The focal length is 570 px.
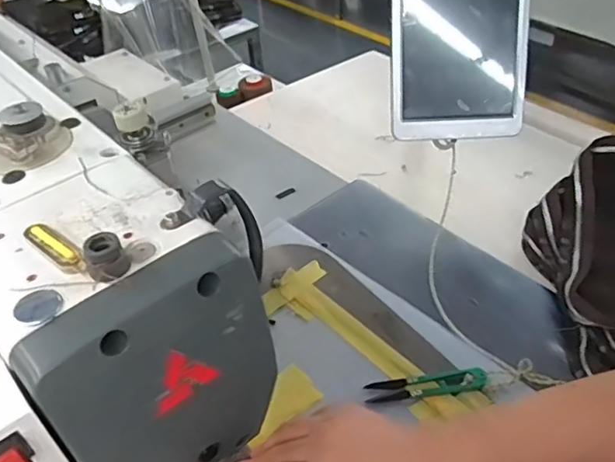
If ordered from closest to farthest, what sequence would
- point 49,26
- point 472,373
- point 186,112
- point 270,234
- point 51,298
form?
point 51,298
point 472,373
point 270,234
point 186,112
point 49,26

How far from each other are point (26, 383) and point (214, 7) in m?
1.638

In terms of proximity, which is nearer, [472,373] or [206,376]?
[206,376]

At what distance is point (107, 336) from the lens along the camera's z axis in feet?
0.799

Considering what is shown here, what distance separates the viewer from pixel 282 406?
1.596 feet

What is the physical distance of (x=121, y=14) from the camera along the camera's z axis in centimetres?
101.2

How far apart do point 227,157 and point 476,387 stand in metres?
0.453

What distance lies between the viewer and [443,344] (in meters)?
0.526

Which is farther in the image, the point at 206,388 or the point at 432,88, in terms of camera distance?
the point at 432,88

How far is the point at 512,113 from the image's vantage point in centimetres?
62.3

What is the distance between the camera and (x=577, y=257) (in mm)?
569

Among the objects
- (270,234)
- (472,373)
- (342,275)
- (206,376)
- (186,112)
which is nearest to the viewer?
(206,376)

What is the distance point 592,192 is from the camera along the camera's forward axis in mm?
604

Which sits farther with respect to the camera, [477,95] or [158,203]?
[477,95]

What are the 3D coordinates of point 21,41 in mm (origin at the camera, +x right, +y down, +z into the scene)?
(-420, -278, 850)

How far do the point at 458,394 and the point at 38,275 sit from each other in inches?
14.13

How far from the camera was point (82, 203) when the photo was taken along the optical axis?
303mm

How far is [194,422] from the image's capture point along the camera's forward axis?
0.971 ft

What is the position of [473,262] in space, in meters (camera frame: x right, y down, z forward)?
(0.176, 0.033, 0.596)

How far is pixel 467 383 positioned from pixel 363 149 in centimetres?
43.3

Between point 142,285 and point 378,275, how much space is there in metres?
0.371

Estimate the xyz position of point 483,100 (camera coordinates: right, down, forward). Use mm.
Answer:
(196, -145, 626)

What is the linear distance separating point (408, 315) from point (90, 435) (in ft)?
1.182
